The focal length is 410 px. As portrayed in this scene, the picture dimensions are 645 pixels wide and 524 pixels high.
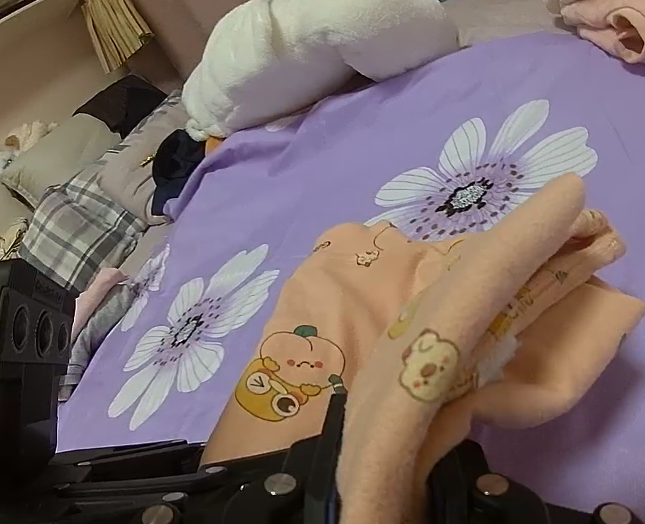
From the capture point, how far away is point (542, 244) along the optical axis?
3.25 inches

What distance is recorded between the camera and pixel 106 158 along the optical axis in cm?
112.2

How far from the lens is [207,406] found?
32.4cm

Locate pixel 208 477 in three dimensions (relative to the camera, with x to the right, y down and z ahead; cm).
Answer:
(-4.0, 6.8, 11.5)

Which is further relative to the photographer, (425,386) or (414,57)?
(414,57)

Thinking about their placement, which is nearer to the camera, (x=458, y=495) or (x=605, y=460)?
(x=458, y=495)

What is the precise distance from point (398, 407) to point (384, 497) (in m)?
0.018

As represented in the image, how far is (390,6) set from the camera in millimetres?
410

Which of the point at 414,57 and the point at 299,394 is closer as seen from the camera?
the point at 299,394

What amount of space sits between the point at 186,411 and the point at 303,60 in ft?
1.488

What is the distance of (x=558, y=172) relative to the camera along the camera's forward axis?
28.8cm

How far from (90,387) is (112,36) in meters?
1.532

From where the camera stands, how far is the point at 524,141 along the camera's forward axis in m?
0.336

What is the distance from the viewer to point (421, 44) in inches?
17.83

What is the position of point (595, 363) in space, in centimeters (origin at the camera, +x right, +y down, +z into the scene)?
(7.8, 2.8, 9.5)

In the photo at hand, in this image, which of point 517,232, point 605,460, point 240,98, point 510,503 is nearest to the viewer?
point 510,503

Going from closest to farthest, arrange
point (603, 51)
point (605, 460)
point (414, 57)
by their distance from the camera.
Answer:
point (605, 460) → point (603, 51) → point (414, 57)

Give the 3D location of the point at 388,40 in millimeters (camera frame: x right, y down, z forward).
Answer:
(69, -273, 440)

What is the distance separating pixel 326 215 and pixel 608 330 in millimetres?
381

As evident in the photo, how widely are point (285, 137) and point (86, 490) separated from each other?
0.573m

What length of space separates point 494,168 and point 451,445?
0.315 meters

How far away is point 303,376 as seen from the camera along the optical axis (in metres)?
0.169

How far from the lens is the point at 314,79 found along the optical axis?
1.797 feet
